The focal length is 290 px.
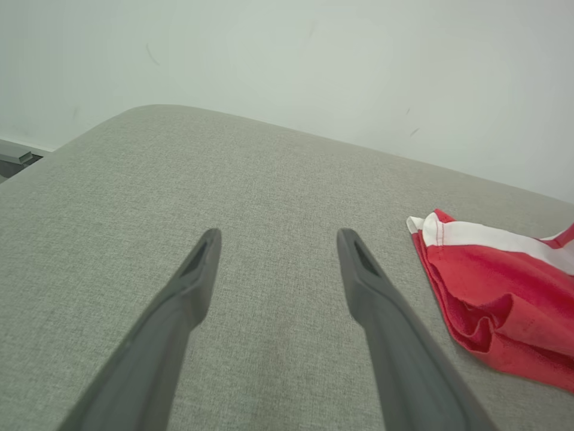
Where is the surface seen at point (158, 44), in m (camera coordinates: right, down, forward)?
(-0.250, -0.332, 0.534)

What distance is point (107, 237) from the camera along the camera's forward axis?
0.204 metres

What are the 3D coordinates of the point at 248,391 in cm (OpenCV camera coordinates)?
(-2.1, 9.4, 15.6)

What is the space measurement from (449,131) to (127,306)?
2.106ft

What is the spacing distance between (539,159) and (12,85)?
3.843 ft

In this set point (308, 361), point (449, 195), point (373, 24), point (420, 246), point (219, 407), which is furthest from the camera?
point (373, 24)

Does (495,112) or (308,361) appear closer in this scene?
(308,361)

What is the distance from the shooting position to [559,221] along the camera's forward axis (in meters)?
0.375

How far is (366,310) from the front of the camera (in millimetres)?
76

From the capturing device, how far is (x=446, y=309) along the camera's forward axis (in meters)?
0.208

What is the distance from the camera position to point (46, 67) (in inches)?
22.36

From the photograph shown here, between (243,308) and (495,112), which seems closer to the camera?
(243,308)

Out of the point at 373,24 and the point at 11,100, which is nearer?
the point at 373,24

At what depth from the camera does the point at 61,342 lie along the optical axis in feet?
0.497

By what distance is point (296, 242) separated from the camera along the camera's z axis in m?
0.232

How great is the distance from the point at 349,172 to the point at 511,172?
20.08 inches

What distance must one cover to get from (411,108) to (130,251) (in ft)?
1.863

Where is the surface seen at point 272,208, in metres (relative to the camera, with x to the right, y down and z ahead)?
(-0.014, -0.007, 0.258)

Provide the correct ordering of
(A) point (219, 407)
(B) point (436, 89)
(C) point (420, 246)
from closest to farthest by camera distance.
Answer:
1. (A) point (219, 407)
2. (C) point (420, 246)
3. (B) point (436, 89)

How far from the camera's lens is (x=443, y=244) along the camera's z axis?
244 millimetres

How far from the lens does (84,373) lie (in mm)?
144

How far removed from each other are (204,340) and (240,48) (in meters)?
0.534

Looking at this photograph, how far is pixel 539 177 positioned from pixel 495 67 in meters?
0.278
